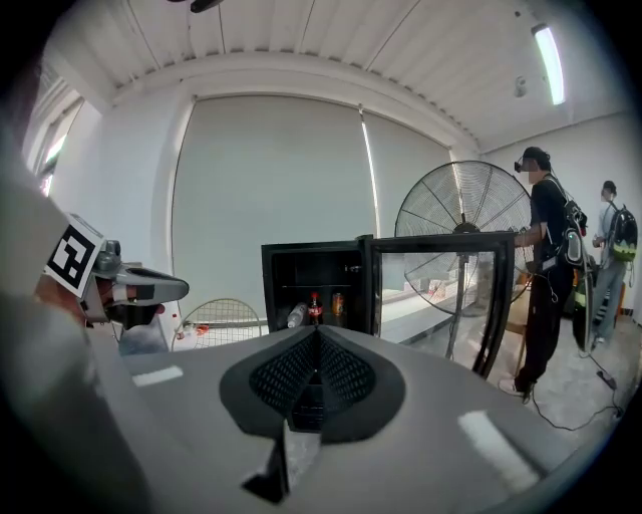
soda bottle in view	Yes.
the spot at (244,346)/the can closer to camera	The spot at (244,346).
